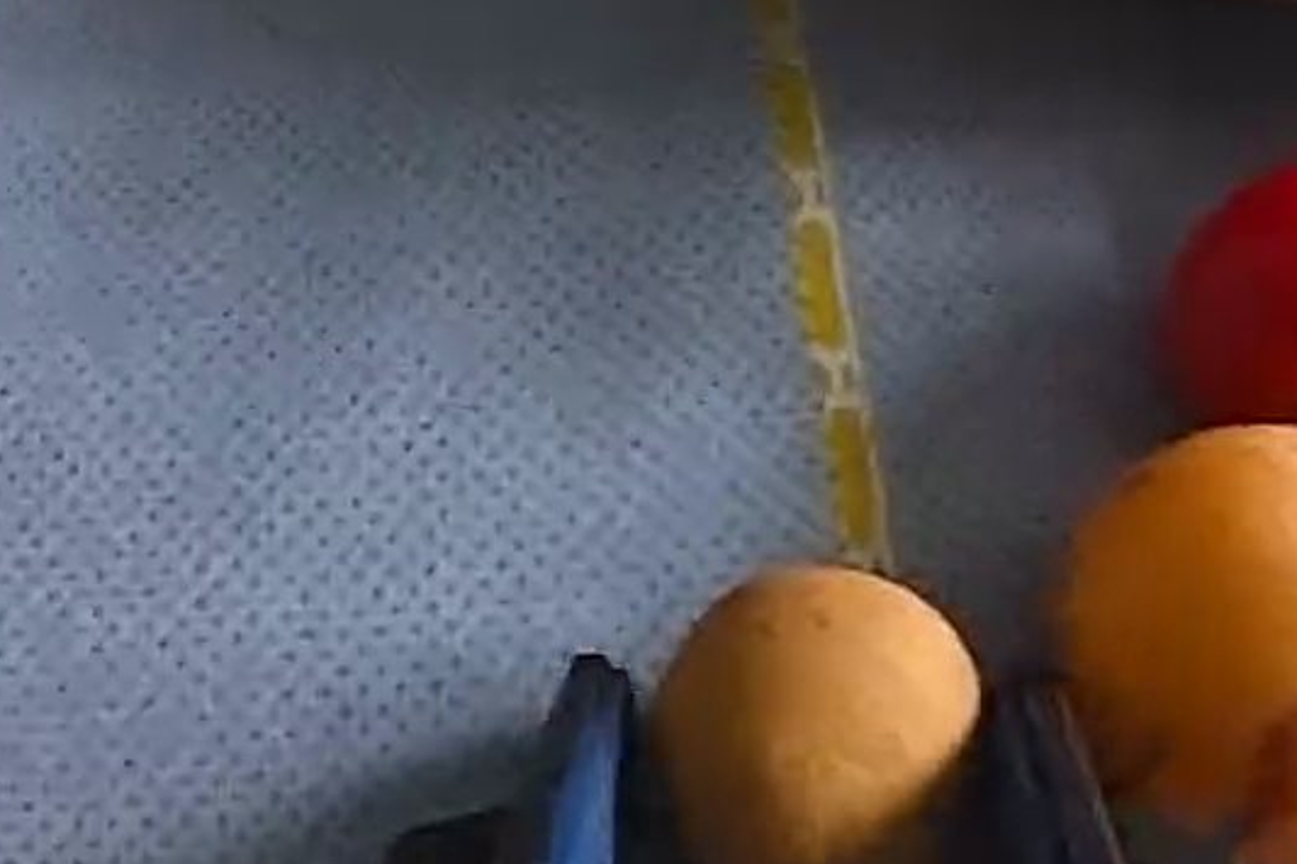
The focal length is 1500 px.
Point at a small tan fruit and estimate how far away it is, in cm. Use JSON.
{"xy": [811, 780], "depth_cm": 10.8}
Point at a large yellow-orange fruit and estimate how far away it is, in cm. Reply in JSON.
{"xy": [1266, 648], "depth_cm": 11.1}
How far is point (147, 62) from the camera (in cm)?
15.5
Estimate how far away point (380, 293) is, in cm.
14.5
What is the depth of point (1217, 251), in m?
0.14
